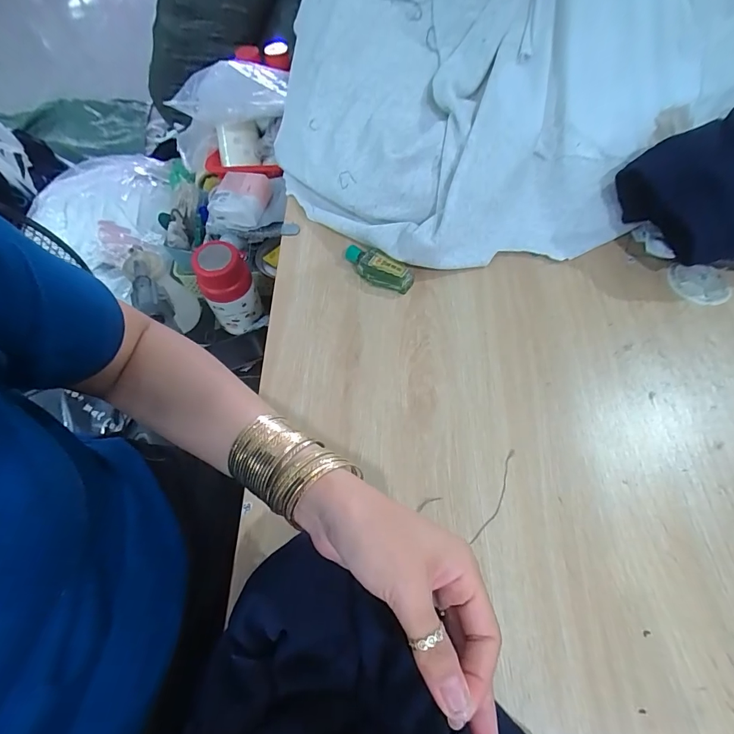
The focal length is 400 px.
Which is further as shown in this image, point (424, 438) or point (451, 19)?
point (451, 19)

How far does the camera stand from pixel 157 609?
0.326 m

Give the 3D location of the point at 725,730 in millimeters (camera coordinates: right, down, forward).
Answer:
(246, 250, 273)

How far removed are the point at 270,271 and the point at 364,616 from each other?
2.366 ft

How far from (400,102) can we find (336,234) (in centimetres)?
17.9

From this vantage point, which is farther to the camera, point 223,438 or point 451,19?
point 451,19

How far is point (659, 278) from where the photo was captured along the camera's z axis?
46.3cm

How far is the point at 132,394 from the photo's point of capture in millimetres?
289

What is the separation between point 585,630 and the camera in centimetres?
30.1

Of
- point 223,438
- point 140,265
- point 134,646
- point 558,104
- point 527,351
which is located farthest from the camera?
point 140,265

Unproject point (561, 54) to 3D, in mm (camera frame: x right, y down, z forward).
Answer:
(230, -369, 468)

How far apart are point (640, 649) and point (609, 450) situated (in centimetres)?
15.4

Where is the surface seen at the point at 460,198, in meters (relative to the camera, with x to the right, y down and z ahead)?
(0.103, -0.186, 0.439)

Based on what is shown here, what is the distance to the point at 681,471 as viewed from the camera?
14.13 inches

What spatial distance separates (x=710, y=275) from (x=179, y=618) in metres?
0.652

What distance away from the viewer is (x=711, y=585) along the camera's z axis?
31.5cm

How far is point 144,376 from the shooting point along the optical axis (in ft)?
0.947

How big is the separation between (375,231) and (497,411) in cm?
24.5

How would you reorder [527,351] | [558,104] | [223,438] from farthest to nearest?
1. [558,104]
2. [527,351]
3. [223,438]

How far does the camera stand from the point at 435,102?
0.468 m

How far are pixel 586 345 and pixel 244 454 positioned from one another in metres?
0.366

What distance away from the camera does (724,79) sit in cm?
48.6

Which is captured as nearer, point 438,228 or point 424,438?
point 424,438
